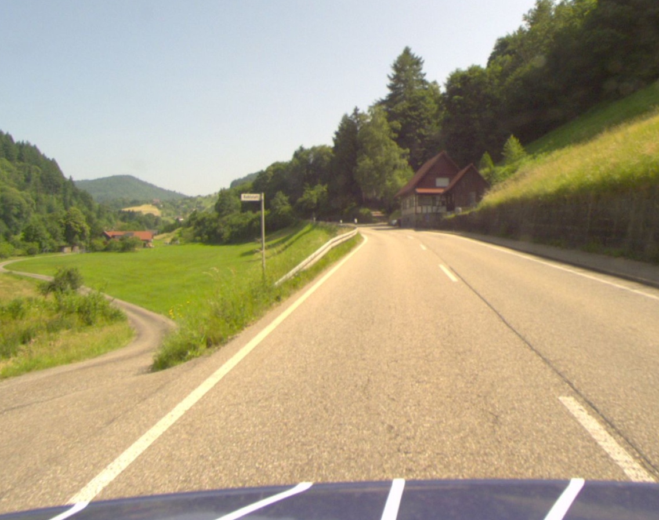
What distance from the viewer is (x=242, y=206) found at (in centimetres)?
1262

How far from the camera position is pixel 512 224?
29.2m

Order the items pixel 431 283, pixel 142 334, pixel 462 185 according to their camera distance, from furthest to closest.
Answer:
pixel 462 185
pixel 142 334
pixel 431 283

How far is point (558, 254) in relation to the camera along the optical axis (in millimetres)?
17513

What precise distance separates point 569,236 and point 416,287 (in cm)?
1073

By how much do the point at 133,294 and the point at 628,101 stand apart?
6806 centimetres

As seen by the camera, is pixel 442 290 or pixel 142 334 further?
pixel 142 334

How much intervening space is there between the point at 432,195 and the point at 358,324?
53.8 m

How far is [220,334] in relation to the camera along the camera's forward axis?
7.40 m

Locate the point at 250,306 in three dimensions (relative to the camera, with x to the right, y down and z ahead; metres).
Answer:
(-1.16, 0.72, 8.69)

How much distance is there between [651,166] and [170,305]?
48.3 meters

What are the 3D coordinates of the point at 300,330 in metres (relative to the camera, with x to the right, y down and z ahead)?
(-0.35, 1.03, 8.14)

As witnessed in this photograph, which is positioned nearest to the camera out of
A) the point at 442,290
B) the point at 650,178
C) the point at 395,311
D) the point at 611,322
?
the point at 611,322

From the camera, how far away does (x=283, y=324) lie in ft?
28.0

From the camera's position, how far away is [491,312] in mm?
8634

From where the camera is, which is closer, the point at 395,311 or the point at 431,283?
the point at 395,311

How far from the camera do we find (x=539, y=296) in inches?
393

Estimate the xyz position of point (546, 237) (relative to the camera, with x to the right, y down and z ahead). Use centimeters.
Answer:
(970, -95, 2211)

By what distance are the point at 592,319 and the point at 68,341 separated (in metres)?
28.2

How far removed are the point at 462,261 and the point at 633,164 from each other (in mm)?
6251

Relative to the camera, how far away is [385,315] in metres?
8.82

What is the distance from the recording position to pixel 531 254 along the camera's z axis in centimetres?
1931

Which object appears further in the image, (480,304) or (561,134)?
(561,134)
